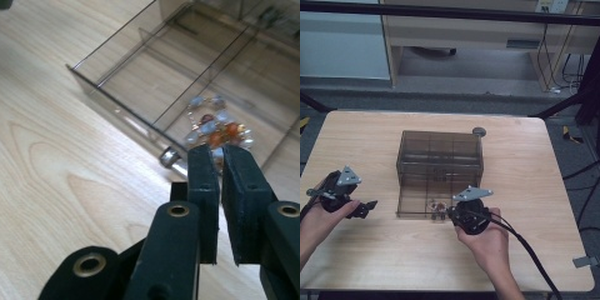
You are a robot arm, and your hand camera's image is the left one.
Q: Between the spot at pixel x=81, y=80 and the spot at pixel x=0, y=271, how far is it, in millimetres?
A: roughly 133 mm
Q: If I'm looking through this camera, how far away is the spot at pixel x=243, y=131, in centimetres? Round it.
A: roughly 18 cm
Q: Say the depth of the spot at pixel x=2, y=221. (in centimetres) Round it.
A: roughly 19 cm
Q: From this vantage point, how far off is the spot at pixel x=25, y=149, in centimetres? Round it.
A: roughly 21 cm
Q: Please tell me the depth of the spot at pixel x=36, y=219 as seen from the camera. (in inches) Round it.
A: roughly 7 in
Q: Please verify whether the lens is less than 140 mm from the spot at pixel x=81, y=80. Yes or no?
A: no
